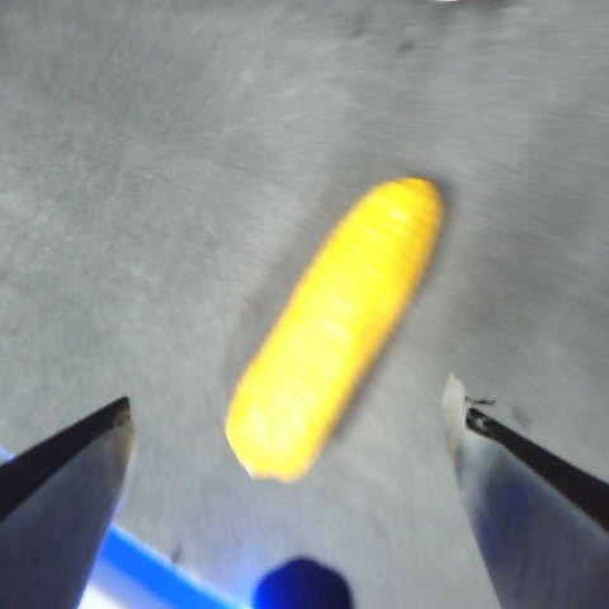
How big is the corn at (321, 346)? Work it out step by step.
Actual size ≈ 13.8 cm
Endpoints: (247, 470), (423, 179)
Size in the image = sqrt((423 - 247)^2 + (470 - 179)^2) = 340 px
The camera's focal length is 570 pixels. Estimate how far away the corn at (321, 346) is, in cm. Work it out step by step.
Distance = focal length * actual size / size in the image = 570 * 13.8 / 340 = 23.1 cm
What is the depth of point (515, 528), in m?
0.102
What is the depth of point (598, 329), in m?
0.227
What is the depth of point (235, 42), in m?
0.275
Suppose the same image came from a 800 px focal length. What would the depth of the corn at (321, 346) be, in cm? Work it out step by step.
Distance = focal length * actual size / size in the image = 800 * 13.8 / 340 = 32.5 cm
